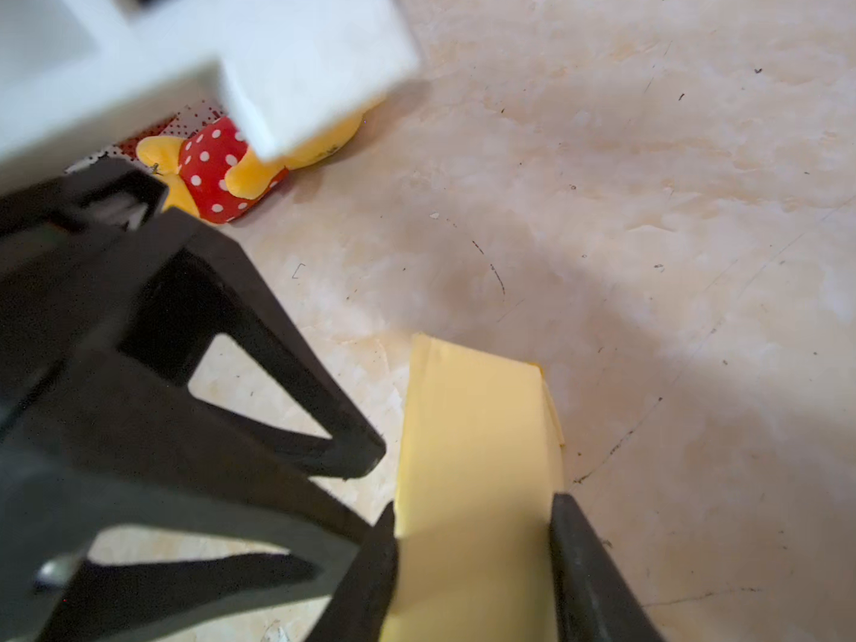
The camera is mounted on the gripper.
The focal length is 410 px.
### Check whether the end effector's approach axis comes within 3 centimetres of the paper box seen at (477, 438).
yep

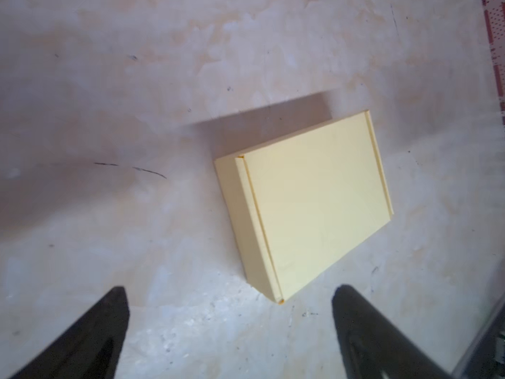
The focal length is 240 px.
### Check whether the end effector's approach axis comes within 3.4 centimetres of the box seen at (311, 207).
nope

